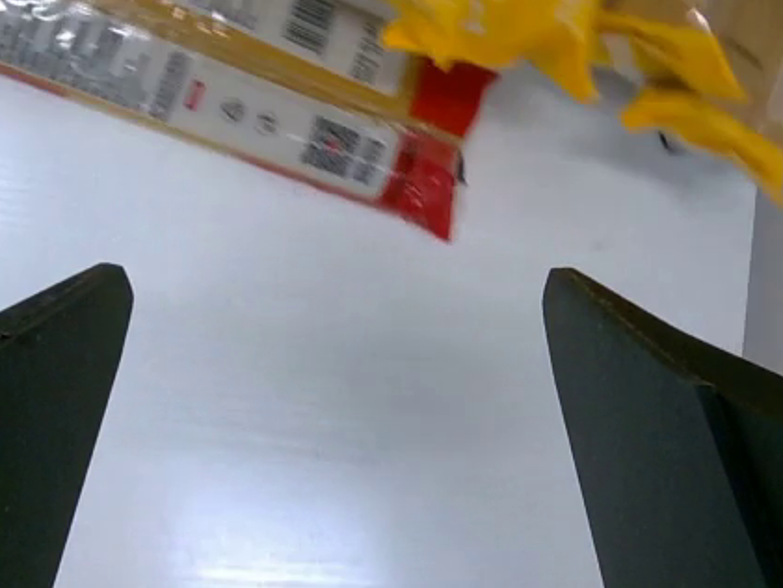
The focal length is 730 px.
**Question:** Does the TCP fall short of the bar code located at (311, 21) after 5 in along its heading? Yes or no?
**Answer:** Yes.

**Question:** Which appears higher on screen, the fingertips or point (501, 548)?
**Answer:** The fingertips.

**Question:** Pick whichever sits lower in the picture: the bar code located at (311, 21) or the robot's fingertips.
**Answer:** The robot's fingertips.

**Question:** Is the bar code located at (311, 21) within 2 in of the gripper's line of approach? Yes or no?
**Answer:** No.

